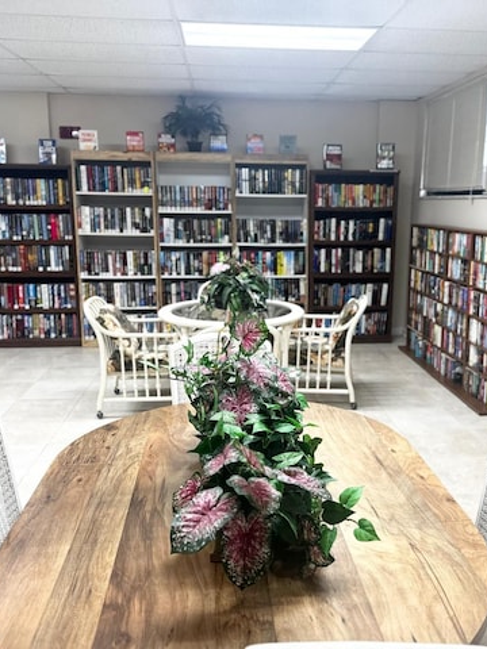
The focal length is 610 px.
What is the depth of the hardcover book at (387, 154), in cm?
644.5
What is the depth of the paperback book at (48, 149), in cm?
614.5
